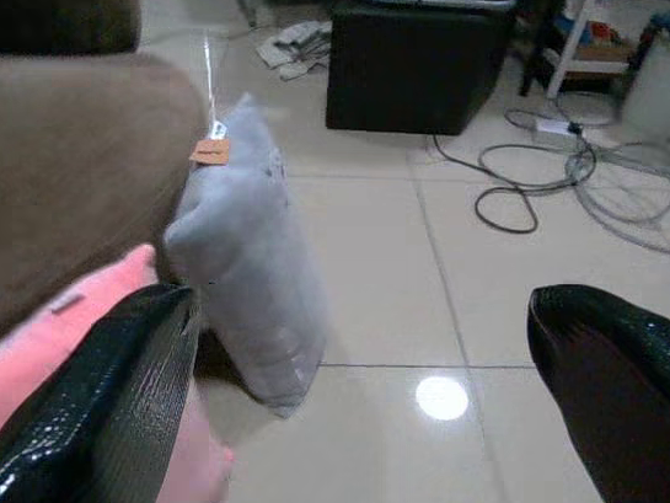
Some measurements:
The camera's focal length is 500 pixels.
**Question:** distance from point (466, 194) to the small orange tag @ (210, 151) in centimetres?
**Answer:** 75.0

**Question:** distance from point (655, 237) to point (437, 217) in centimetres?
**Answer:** 47.9

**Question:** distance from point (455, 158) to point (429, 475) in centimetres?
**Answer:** 83.9

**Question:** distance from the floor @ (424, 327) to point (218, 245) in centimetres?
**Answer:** 47.2

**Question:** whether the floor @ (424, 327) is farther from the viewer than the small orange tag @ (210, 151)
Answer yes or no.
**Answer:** yes

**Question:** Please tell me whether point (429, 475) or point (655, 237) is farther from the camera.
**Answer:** point (655, 237)

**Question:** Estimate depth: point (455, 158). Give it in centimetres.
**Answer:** 129.1

